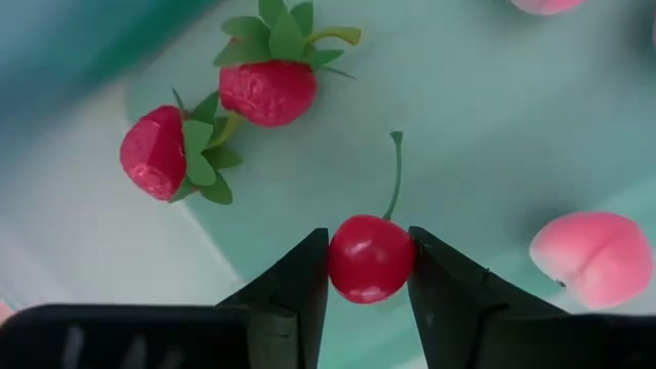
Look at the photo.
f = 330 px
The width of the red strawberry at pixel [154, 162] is 0.8 inches.
